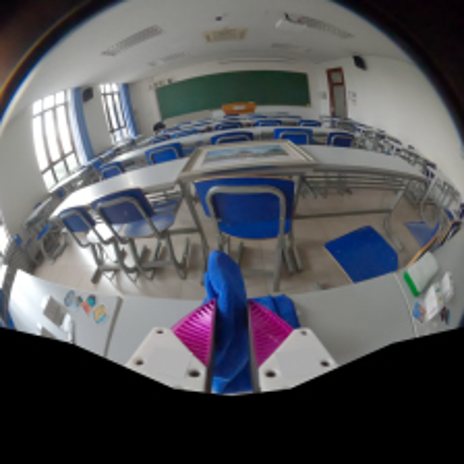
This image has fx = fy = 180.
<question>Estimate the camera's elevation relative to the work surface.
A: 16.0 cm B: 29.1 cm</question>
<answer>B</answer>
